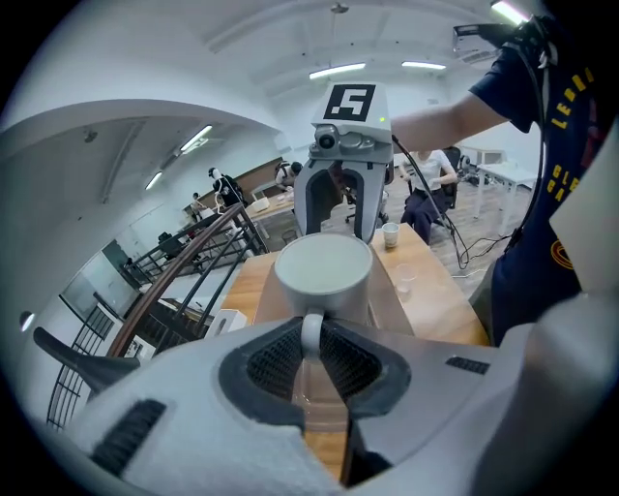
The range from the camera to pixel x=226, y=320 is 19.6 inches.
Pixel x=320, y=145 sits 5.8 inches from the camera.
Between pixel x=241, y=235 and pixel x=385, y=164, the one lying at greater depth is pixel x=241, y=235.
The z-distance from the camera to pixel x=420, y=187 is 49.4 inches.
The depth offset of pixel x=258, y=213 relative to pixel x=423, y=228 is 26.5 inches.
